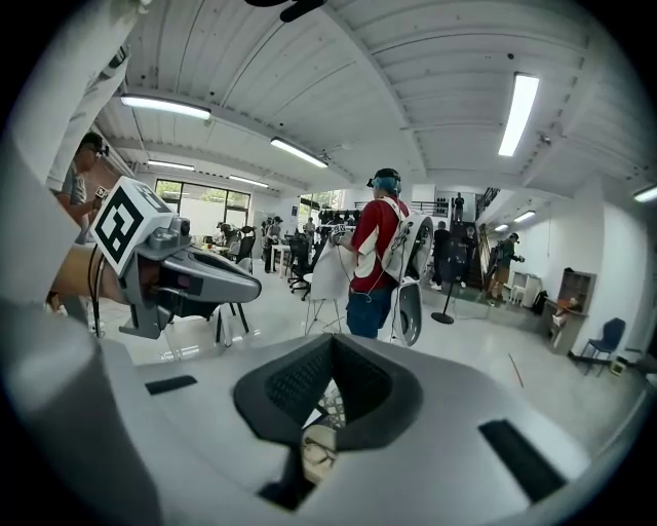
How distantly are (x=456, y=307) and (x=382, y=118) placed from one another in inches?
134.19

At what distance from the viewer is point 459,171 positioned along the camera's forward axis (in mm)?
2323

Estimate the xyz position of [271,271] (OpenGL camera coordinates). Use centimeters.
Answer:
(-169.7, -36.9, -398.9)

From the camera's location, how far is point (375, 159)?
2837mm

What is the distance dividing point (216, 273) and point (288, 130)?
9.815 feet

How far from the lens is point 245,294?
0.515ft

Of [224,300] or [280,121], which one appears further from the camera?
[280,121]

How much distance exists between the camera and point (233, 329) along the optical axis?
1.517 meters

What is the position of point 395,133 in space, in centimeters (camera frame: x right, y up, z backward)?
(93.5, 190.1, -186.7)

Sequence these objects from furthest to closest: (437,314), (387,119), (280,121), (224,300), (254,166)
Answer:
(254,166) > (437,314) > (280,121) > (387,119) > (224,300)

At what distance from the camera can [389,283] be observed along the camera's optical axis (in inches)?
38.22

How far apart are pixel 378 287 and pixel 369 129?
2376 millimetres

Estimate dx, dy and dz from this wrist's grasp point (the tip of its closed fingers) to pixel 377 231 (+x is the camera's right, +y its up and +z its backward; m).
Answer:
(0.262, 0.209, -0.777)

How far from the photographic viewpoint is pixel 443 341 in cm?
162.6

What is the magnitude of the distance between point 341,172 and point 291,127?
1.665 m

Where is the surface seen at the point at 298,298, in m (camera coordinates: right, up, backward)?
(-0.637, -0.717, -2.644)

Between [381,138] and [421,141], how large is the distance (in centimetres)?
64.7

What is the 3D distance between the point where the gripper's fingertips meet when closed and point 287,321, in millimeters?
2070

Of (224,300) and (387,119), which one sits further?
(387,119)

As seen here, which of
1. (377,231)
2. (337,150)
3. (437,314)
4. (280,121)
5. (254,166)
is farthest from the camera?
(254,166)

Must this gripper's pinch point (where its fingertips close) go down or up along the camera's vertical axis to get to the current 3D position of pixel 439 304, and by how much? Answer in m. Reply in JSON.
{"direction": "down", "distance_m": 0.903}

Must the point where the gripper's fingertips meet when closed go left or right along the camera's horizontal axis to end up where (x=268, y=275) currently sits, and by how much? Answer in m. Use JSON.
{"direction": "left", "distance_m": 1.617}

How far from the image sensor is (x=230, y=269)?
172 millimetres

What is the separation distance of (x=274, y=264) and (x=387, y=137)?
3.848m

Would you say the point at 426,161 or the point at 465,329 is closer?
the point at 465,329

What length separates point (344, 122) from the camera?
1845 mm

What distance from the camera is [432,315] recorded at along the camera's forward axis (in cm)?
233.9
